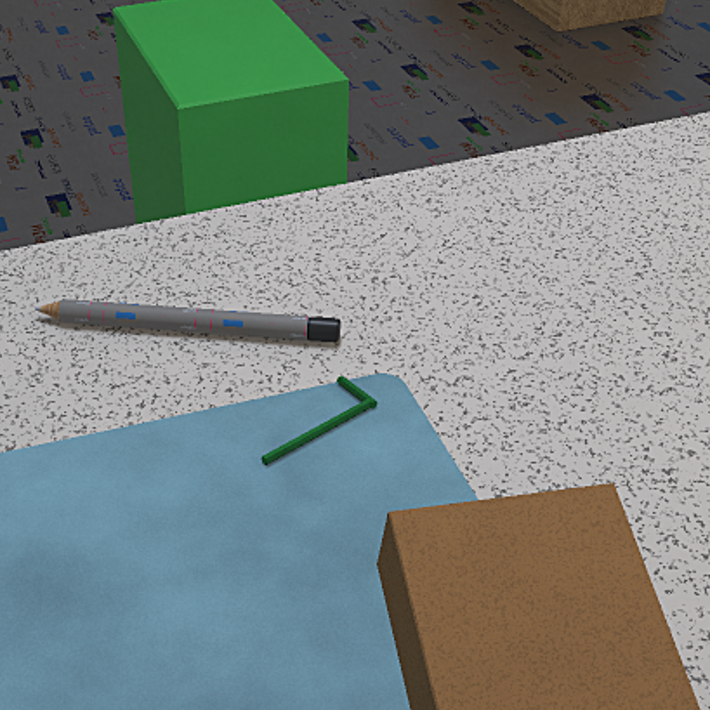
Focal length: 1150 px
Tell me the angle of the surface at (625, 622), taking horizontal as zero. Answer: 16°.
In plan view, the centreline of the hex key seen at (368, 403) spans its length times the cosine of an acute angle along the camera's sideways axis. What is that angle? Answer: 41°.
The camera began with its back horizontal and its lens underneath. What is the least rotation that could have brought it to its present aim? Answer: 52°.
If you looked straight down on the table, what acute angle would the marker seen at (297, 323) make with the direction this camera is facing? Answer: 86°.
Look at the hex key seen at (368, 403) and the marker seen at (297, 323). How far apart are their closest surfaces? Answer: 0.026 m.
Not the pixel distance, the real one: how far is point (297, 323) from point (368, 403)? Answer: 0.059 m.
